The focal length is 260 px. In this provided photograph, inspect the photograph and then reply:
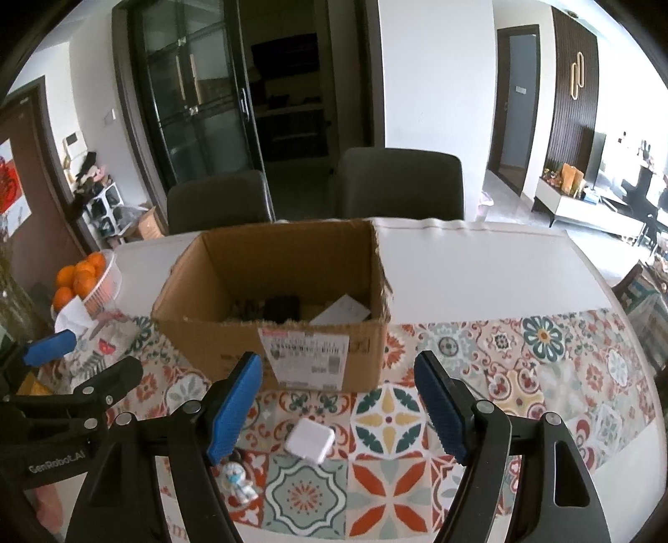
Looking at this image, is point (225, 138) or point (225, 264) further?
point (225, 138)

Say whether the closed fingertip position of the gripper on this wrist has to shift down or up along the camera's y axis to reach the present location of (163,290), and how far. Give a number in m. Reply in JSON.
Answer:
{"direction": "up", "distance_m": 0.033}

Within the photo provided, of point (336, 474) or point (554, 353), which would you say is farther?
point (554, 353)

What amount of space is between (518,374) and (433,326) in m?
0.15

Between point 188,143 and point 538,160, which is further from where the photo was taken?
point 538,160

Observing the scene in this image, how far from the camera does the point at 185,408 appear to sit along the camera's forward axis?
0.231 feet

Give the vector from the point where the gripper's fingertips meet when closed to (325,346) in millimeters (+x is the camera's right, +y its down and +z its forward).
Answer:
(-12, 14, 86)

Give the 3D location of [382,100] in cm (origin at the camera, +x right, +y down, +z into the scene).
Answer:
(21.7, -91.7, 100.5)

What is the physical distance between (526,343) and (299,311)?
36.2 centimetres

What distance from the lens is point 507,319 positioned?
357 millimetres

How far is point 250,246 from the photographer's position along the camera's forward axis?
0.32 m

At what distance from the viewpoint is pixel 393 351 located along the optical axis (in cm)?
34.4

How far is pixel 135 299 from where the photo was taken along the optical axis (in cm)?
45.9

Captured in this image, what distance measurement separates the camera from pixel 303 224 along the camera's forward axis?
11.81 inches

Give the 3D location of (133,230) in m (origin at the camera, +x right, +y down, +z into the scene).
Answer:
(-1.427, -0.399, 1.352)

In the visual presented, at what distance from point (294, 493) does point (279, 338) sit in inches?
7.33

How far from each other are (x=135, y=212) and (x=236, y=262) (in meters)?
1.69

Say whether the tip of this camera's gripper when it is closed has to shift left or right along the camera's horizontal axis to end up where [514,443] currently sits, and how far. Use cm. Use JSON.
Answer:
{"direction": "right", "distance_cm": 5.7}

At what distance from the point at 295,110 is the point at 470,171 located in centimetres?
234.2

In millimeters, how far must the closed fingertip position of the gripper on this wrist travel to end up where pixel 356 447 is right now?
195

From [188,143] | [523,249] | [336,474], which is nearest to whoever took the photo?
[336,474]

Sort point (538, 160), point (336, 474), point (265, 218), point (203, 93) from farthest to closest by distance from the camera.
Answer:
point (538, 160) → point (203, 93) → point (265, 218) → point (336, 474)

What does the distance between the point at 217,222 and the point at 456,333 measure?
25.74 inches

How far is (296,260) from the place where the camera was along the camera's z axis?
0.34 m

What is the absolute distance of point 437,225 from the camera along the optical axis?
55.1 cm

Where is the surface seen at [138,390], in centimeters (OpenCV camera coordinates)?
(-33.0, 16.9, 30.5)

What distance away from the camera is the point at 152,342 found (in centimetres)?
37.6
